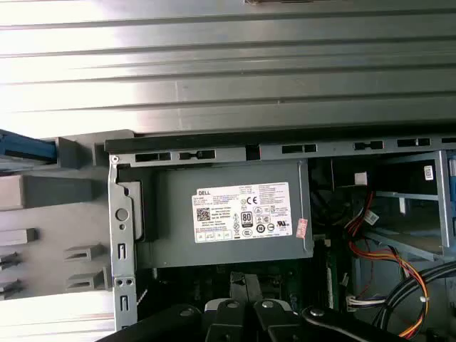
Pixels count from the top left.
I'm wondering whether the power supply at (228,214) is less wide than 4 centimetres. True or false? false
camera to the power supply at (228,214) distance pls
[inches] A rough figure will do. about 9 inches
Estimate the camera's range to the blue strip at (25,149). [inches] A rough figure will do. about 11 inches
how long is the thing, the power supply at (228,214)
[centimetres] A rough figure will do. about 12 centimetres
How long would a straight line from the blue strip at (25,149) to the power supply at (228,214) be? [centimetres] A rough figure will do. about 22 centimetres
